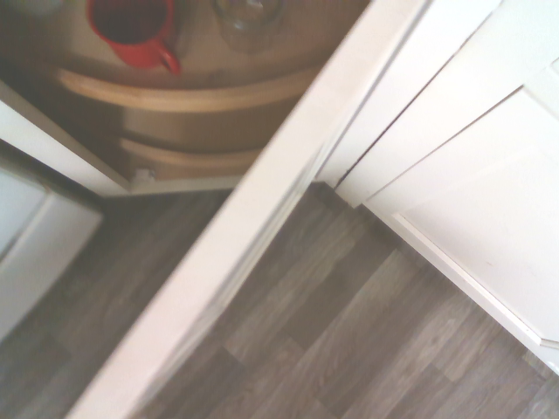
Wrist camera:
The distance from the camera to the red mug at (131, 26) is 61.4 cm.
